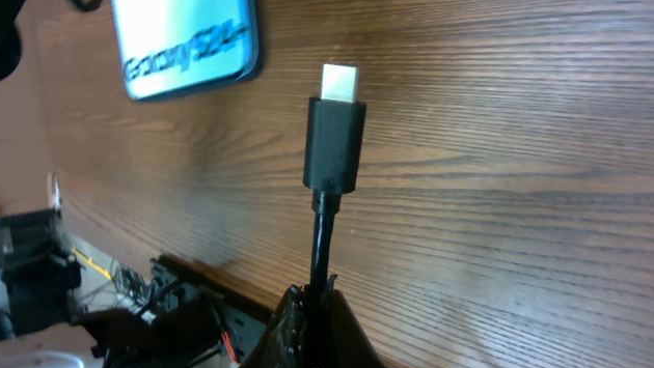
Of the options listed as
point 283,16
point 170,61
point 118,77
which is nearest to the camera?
point 170,61

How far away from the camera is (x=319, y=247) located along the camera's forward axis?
0.090 m

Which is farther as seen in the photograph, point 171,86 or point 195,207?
point 195,207

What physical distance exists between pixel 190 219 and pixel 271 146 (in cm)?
19.2

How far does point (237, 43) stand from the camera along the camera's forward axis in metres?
0.100

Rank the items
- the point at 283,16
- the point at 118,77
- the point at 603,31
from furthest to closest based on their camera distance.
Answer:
the point at 118,77, the point at 283,16, the point at 603,31

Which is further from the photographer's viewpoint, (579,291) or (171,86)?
(579,291)

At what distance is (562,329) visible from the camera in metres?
0.230

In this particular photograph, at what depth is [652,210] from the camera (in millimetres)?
194

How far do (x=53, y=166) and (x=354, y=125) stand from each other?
34.95 inches

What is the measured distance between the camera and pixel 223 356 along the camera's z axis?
0.412 metres

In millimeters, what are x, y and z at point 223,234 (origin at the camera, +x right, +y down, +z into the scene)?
(-131, 64, 424)

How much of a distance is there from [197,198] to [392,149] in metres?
0.283

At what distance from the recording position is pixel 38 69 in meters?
0.673

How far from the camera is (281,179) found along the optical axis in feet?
1.154

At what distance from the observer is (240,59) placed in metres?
0.101

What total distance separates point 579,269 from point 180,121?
43.8 cm

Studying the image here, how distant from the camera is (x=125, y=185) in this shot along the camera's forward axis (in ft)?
1.821

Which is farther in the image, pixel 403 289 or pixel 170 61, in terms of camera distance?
pixel 403 289

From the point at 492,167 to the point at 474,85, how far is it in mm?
58

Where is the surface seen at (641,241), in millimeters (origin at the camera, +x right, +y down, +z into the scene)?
(185, 34, 199)

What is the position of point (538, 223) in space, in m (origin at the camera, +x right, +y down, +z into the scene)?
(0.142, 0.027, 0.227)

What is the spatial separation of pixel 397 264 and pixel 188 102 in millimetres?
316
